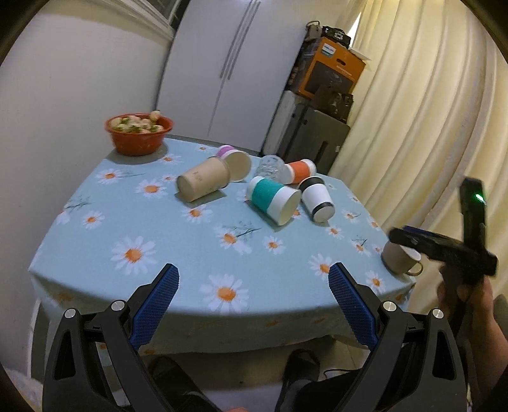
<question>Verify: width of the brown paper cup near column 209, row 176 > 40mm?</question>
<answer>yes</answer>
<question>The length of the brown paper cup near column 209, row 176 is what, in mm? Tell me briefly.</question>
<answer>I'd put the brown paper cup near column 209, row 176 at 102mm.</answer>
<question>Along the viewing direction, how far away is the red bowl near column 127, row 143, in mm? Tell me briefly.</question>
<answer>I'd estimate 357mm.</answer>
